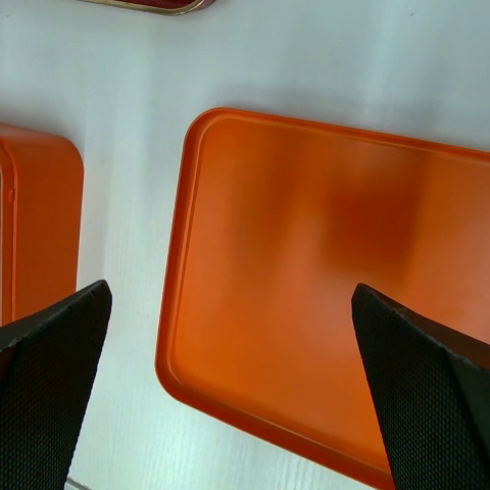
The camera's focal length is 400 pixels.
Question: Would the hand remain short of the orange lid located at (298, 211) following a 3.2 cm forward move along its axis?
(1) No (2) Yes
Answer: 2

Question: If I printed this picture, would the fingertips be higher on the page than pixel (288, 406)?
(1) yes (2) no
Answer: 1

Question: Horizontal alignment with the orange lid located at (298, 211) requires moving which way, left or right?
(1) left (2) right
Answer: 2

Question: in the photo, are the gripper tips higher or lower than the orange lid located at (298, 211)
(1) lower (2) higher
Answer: 1

